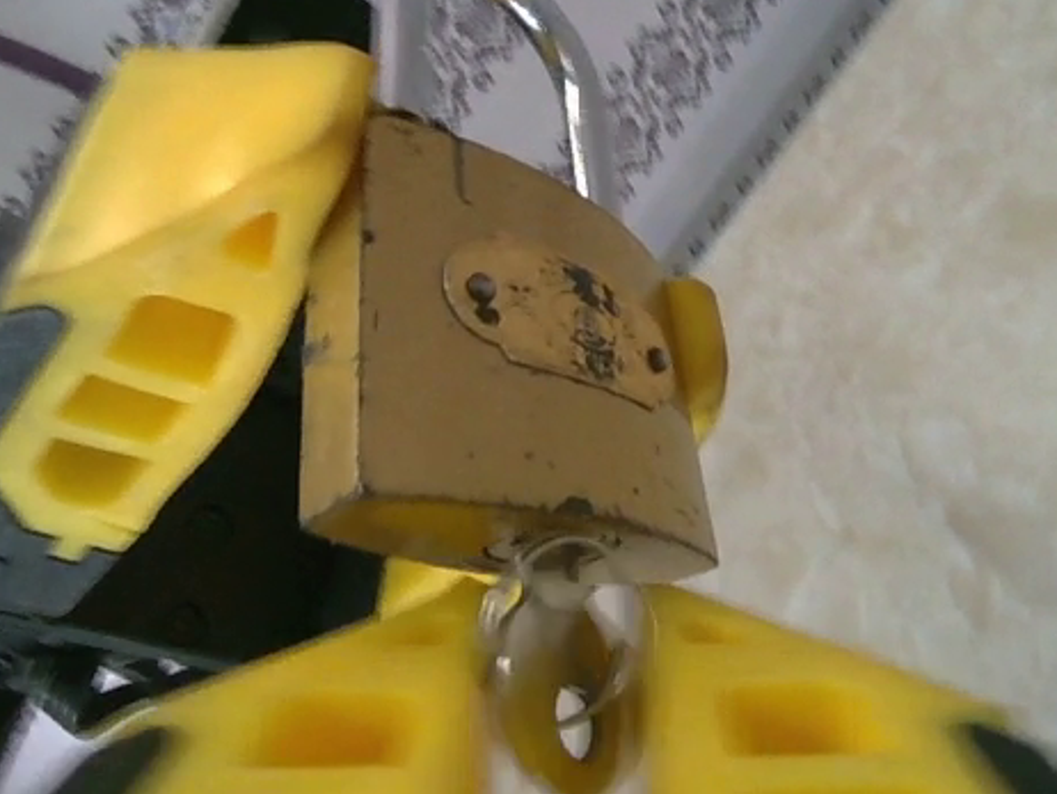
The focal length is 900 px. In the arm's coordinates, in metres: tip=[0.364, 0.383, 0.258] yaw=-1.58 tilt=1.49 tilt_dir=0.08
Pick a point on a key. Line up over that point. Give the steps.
Key: at (566, 694)
Spot straight below the gripper: (567, 631)
Offset right in the image ≈ 0.000 m
Offset up in the image ≈ -0.007 m
Image right, in the arm's axes = (cos(yaw), sin(yaw)) = (cos(-1.58), sin(-1.58)) = (-0.009, -1.000)
Image up, in the arm's axes = (-sin(yaw), cos(yaw)) = (1.000, -0.009)
Move = offset right · image right + offset up · image up = 0.000 · (-0.009, -1.000) + (-0.007) · (1.000, -0.009) = (-0.007, 0.000) m
Target = tip + move = (0.364, 0.383) + (-0.007, 0.000) = (0.357, 0.383) m
Length of the move = √((-0.007)² + 0.000²) = 0.007 m
Lined up already (within 0.02 m)? 0.007 < 0.02, so yes
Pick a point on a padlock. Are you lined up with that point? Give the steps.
Padlock: at (493, 397)
Spot straight below the gripper: (567, 631)
Offset right in the image ≈ 0.017 m (measured parallel to the ground, though from here the point appears left of the landing spot)
Offset up in the image ≈ 0.004 m
Image right, in the arm's axes = (cos(yaw), sin(yaw)) = (cos(-1.58), sin(-1.58)) = (-0.009, -1.000)
Image up, in the arm's axes = (-sin(yaw), cos(yaw)) = (1.000, -0.009)
Move = offset right · image right + offset up · image up = 0.017 · (-0.009, -1.000) + 0.004 · (1.000, -0.009) = (0.004, -0.017) m
Target = tip + move = (0.364, 0.383) + (0.004, -0.017) = (0.368, 0.366) m
Length of the move = √(0.004² + (-0.017)²) = 0.017 m
Lined up (within 0.02 m)? 0.017 < 0.02, so yes
